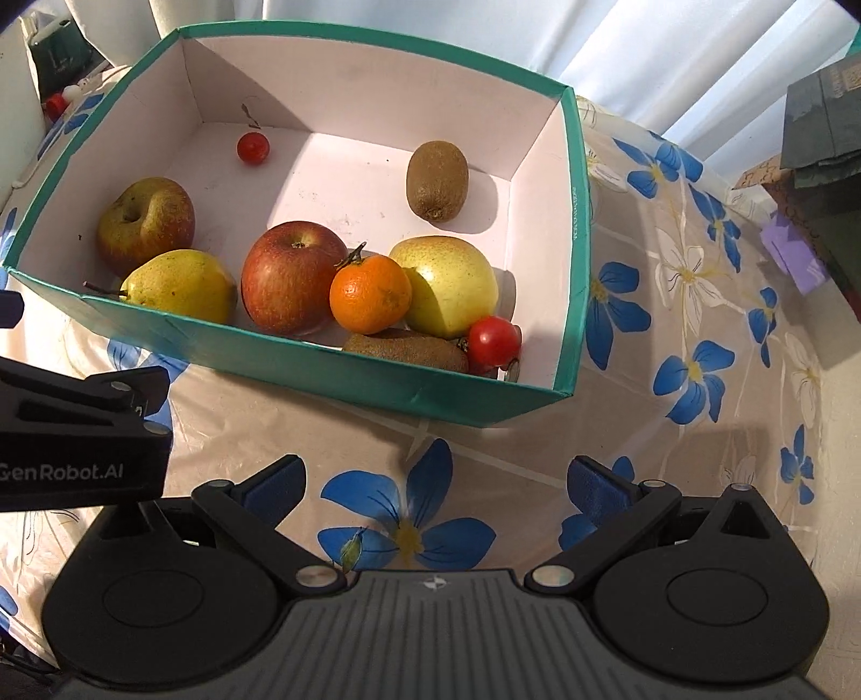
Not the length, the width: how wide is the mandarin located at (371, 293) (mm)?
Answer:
approx. 40 mm
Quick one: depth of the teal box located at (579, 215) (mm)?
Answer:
approx. 178 mm
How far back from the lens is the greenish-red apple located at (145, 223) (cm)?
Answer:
approx. 17.6 cm
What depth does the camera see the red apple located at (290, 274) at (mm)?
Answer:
approx. 187 mm
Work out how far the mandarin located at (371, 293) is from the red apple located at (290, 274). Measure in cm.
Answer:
approx. 4.4 cm
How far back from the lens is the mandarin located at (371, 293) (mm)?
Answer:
approx. 181 mm
